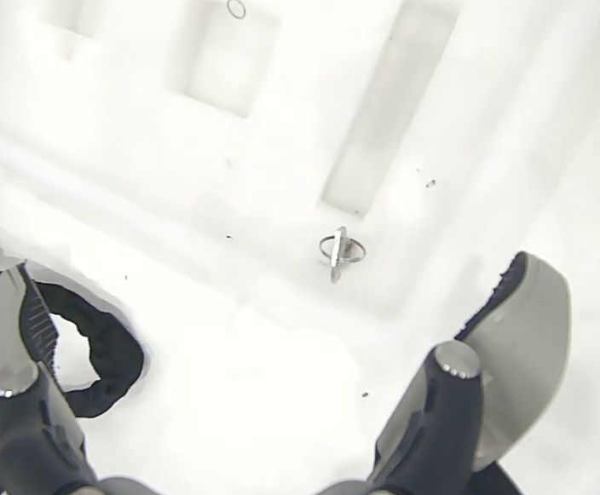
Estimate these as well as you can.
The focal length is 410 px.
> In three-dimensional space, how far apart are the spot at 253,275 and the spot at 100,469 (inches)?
Around 9.1 inches.
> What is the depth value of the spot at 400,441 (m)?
Around 0.077 metres.
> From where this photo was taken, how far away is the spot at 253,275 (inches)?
Around 9.8 inches.
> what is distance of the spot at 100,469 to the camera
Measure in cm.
Around 32.2 centimetres.
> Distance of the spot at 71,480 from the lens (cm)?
Around 6.3 centimetres.
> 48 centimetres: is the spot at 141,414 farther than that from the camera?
No.
